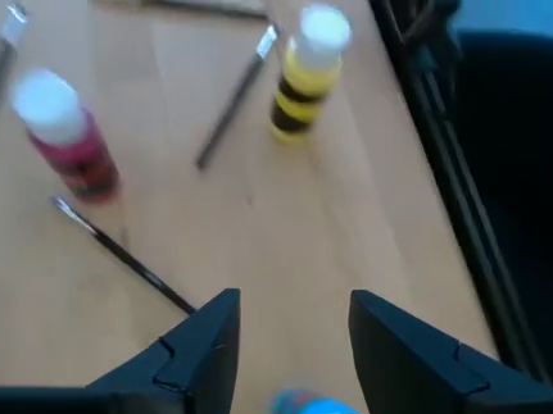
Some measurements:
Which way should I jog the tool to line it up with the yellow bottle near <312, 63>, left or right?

right

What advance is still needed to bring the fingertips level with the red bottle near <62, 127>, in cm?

10.1

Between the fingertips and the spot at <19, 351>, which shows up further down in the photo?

the spot at <19, 351>

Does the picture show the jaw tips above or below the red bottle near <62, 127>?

below

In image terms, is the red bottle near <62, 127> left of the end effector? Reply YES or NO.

YES

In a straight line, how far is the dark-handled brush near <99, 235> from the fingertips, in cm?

19.5

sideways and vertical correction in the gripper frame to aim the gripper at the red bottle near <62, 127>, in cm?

10.1 to the left and 3.7 up

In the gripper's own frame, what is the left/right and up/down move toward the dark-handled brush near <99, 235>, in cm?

11.2 to the left and 3.6 down

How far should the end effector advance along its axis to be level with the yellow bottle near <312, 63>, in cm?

15.0

